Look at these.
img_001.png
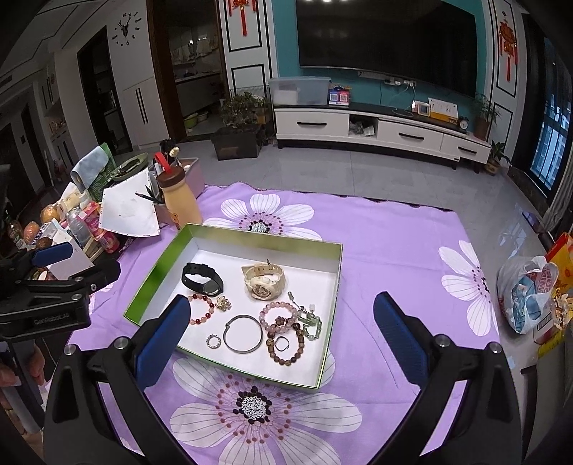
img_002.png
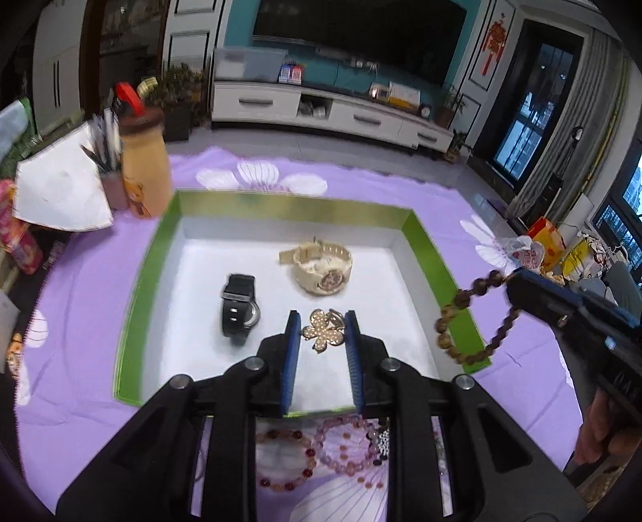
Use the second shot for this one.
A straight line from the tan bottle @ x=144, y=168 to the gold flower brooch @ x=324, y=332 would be 28.5 centimetres long.
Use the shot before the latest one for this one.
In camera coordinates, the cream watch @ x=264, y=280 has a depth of 31.6 centimetres.
